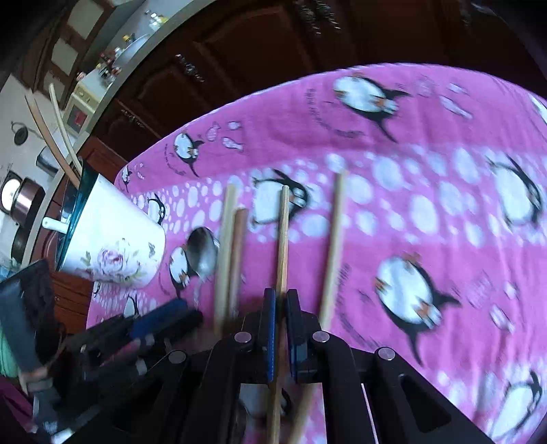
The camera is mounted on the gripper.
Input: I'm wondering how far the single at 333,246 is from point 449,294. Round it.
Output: I get 8 cm.
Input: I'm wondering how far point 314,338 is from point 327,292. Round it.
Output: I get 4 cm.
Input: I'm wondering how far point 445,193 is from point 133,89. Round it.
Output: I get 96 cm.
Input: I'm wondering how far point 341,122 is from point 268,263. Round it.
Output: I get 12 cm.
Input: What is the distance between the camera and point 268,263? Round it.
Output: Roughly 15 cm from the viewpoint.
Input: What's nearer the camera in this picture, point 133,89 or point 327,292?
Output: Point 327,292 is nearer.
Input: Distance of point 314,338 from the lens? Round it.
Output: 8 cm.
